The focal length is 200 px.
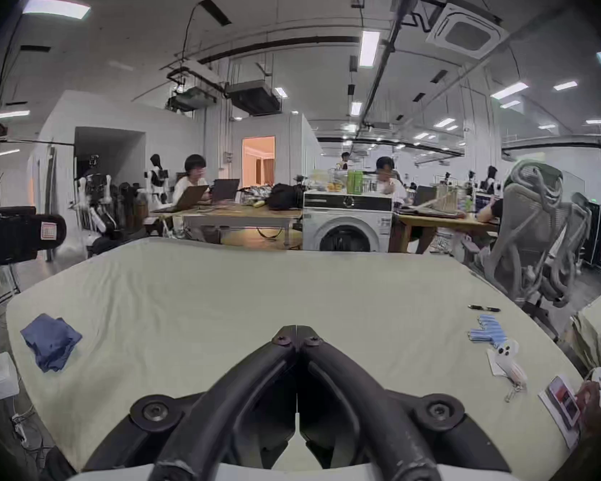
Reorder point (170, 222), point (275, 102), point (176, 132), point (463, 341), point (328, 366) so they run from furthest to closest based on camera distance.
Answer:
point (275, 102) > point (176, 132) > point (170, 222) > point (463, 341) > point (328, 366)

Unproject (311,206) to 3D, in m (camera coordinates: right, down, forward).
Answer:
(0.071, -0.221, 1.308)

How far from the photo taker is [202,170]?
1.738m

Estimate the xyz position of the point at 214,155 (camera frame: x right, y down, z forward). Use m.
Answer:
(-2.601, -2.595, 5.519)

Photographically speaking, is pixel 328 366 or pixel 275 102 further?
pixel 275 102

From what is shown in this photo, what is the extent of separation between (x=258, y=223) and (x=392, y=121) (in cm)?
851.9

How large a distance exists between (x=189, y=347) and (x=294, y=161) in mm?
6208

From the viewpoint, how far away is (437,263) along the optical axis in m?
0.879

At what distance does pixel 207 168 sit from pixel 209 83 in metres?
2.596

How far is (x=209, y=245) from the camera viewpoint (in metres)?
1.118

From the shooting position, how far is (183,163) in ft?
16.115

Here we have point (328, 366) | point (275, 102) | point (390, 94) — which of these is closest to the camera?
point (328, 366)

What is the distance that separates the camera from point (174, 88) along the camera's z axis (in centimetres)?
396.3

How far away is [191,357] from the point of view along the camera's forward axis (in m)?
0.345

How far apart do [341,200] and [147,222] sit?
12.111 ft

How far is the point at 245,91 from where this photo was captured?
417.6cm

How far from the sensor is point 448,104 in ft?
16.153

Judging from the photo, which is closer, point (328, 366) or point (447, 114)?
point (328, 366)

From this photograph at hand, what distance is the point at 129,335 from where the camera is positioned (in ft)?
1.160

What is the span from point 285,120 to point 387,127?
14.288 feet

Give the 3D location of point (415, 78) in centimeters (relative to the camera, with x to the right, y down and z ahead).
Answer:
(421.1, -582.6, 508.0)

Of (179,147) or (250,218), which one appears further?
(179,147)

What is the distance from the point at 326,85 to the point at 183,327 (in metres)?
8.928
